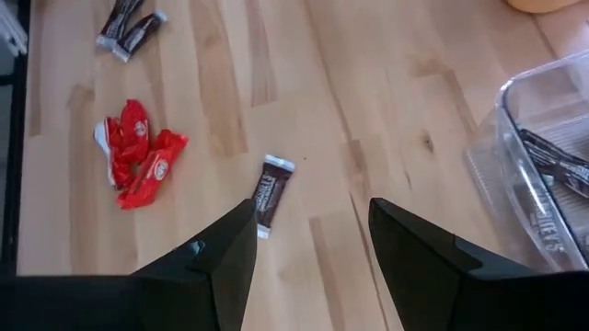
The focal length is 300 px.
* **the dark brown candy horizontal side vs hand:** left
* **gripper advance to level with the dark brown candy:** 16 cm
